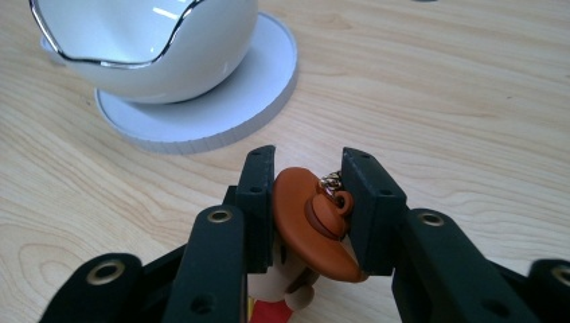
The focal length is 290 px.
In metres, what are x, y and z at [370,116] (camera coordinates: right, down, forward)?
(0.063, -0.033, 0.215)

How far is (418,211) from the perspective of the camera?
0.072 metres

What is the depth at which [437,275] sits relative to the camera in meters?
0.053

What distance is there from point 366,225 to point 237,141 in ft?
0.492

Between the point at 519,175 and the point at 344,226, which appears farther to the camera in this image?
the point at 519,175

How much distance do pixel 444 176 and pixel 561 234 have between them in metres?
0.065

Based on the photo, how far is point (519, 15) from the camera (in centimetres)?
26.4

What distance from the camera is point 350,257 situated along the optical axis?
0.273 feet

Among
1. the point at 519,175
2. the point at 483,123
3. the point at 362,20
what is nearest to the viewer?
the point at 519,175

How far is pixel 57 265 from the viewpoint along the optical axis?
17.4 centimetres

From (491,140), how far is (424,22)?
0.449 ft

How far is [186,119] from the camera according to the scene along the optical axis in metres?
0.211

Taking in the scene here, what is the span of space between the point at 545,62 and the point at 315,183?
0.251 meters

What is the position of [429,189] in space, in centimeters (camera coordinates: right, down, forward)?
(9.0, 1.7, 18.1)

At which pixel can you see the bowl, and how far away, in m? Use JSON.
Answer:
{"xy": [148, 41], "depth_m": 0.234}

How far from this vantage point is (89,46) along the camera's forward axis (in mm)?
203

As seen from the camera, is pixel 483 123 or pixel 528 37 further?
pixel 528 37

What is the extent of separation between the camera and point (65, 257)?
0.578ft
